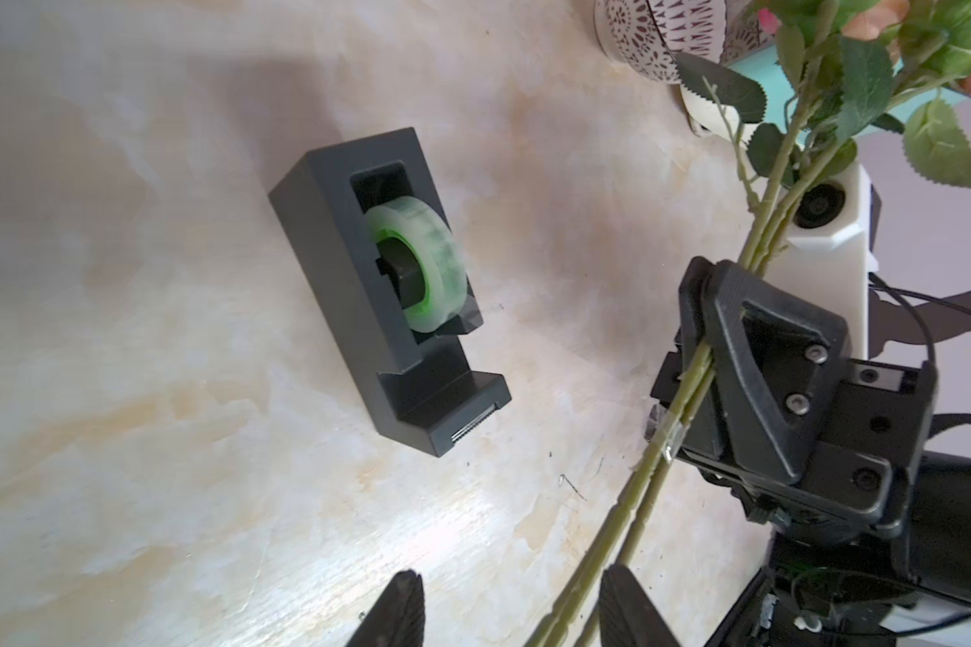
[request] aim check on the tape near (403, 220), tolerance 4.4 cm
Yes or no?
[reply] no
[request] remaining gripper advance to the tape near (403, 220)?
[reply] approximately 9.3 cm
